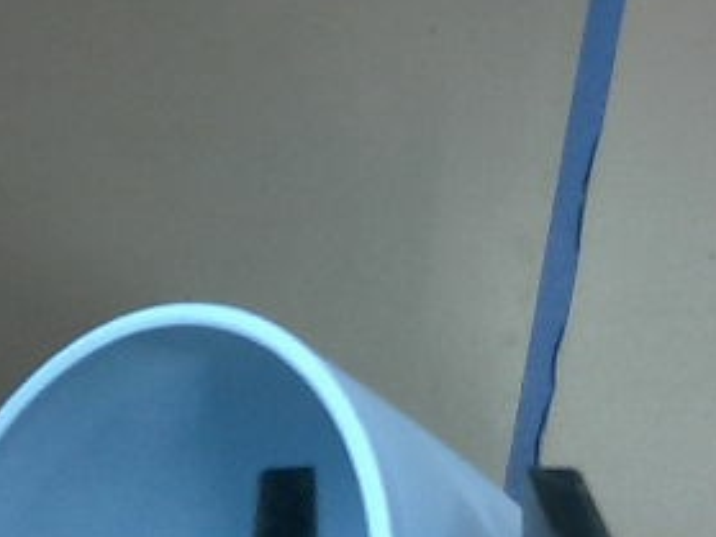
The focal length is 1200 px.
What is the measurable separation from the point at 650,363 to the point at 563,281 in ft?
0.124

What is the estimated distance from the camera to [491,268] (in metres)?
0.239

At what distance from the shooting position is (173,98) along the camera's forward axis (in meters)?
0.191

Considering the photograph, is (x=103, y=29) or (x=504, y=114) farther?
(x=504, y=114)

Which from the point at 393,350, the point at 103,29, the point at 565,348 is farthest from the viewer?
the point at 565,348

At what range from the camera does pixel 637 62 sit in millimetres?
247

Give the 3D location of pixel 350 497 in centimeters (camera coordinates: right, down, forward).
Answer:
(-0.1, 3.6, 18.7)

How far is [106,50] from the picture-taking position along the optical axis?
0.600ft

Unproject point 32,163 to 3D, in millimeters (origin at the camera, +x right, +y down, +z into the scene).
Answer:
(-49, -16, 181)

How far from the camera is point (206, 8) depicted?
191 millimetres

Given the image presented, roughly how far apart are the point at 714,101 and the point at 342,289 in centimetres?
10.0

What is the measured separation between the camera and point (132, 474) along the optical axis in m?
0.181

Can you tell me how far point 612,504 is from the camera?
0.279 m

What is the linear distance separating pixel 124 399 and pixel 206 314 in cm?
2.4

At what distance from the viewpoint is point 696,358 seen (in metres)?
0.283

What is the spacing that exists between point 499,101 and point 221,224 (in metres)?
0.062

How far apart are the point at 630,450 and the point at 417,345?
7.3cm

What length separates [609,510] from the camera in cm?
28.0

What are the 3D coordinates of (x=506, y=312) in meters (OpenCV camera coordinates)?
(0.030, 0.009, 0.245)

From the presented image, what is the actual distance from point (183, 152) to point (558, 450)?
0.379ft

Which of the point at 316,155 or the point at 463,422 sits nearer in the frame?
the point at 316,155

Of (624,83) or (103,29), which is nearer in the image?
(103,29)

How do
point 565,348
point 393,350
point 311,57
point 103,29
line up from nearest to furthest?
point 103,29 → point 311,57 → point 393,350 → point 565,348
